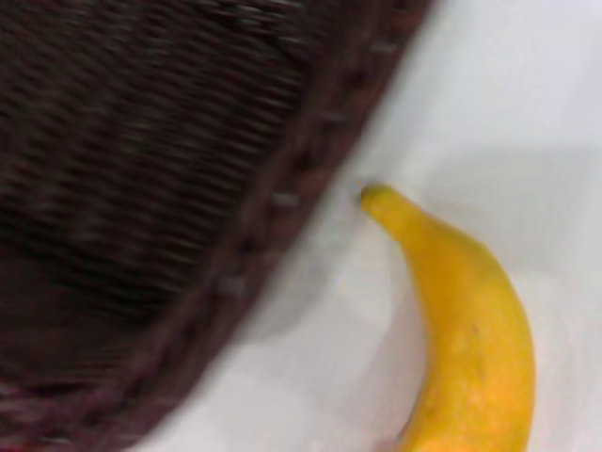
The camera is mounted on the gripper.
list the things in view banana, dark woven basket, white surface
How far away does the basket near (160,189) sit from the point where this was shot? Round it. 0.22m
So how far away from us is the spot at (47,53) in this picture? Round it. 0.24m
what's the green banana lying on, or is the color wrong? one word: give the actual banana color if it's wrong Yellow
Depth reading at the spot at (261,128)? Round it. 0.23m
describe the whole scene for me A yellow banana sits at the lower right on a white surface, with its bottom end cut off by the frame. A dark brown woven basket or similar container fills the left side, also partly out of frame. The image is a bit blurry and no gripper is visible.
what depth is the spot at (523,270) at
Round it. 0.22m
